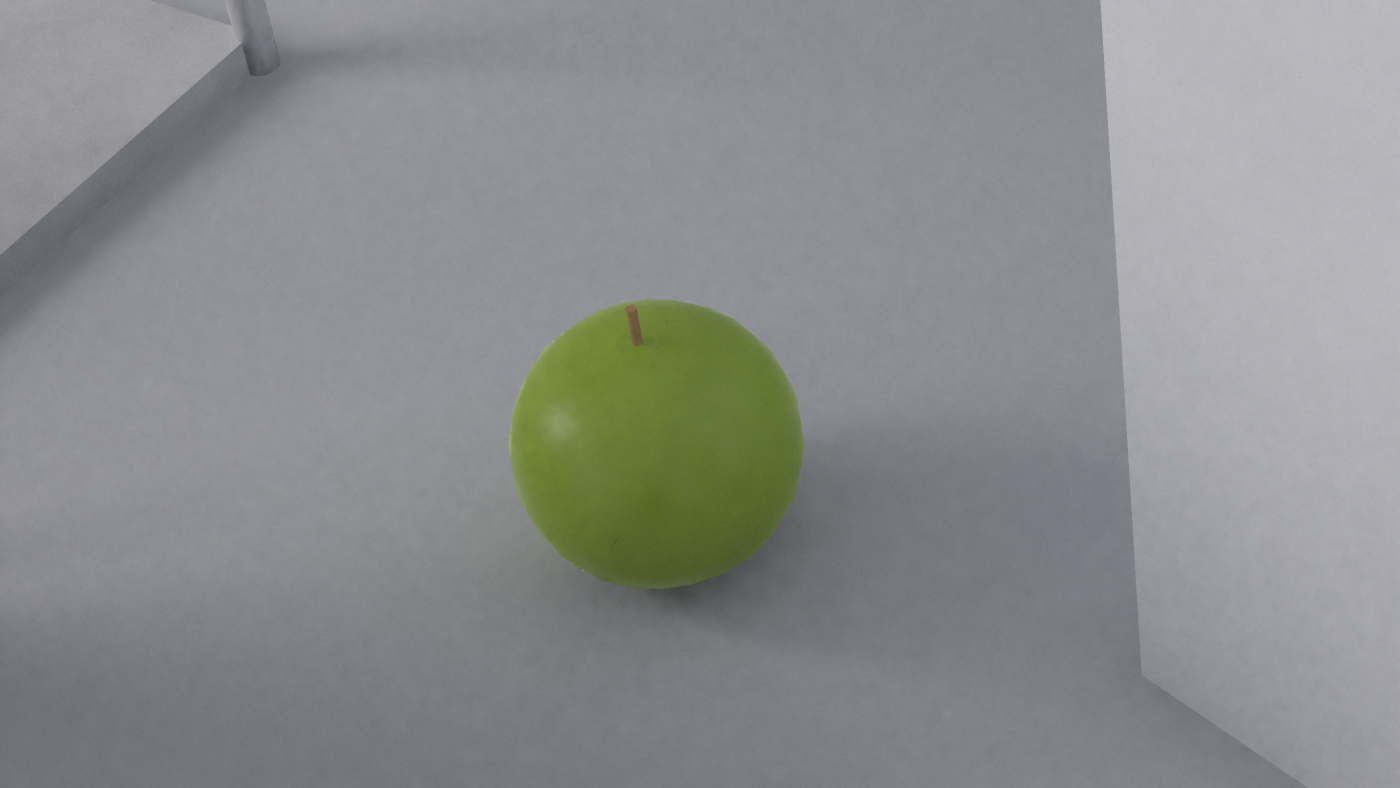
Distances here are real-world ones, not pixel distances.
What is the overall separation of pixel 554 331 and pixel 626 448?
0.120 metres

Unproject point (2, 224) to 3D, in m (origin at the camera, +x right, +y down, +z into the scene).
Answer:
(-0.186, -0.045, 0.893)

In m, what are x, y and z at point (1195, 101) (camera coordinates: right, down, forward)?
(0.090, -0.053, 0.608)

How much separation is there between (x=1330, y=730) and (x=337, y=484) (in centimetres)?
25.8

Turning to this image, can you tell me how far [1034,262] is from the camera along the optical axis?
84.4cm

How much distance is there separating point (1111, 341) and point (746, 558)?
0.118m

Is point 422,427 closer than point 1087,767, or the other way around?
point 1087,767

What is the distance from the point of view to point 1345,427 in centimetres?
62.6

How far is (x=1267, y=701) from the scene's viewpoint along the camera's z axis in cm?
70.0

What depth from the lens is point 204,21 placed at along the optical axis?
37.47 inches

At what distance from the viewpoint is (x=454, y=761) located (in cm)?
74.3

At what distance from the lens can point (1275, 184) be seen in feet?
1.978

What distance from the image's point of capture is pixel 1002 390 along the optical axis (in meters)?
0.810

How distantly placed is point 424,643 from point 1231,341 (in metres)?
0.222

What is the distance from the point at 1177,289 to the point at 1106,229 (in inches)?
8.11

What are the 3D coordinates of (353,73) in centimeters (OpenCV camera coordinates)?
(-9.8, -9.0, 94.3)

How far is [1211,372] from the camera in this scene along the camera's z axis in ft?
2.136

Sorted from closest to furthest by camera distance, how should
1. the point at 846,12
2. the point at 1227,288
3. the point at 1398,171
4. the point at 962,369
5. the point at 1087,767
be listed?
1. the point at 1398,171
2. the point at 1227,288
3. the point at 1087,767
4. the point at 962,369
5. the point at 846,12

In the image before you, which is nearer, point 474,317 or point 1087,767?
point 1087,767

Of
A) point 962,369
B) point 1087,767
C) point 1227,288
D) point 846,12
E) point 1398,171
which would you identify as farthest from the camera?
point 846,12

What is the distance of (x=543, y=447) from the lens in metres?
0.743

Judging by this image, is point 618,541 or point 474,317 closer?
point 618,541

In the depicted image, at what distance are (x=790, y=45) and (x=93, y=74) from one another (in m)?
0.196
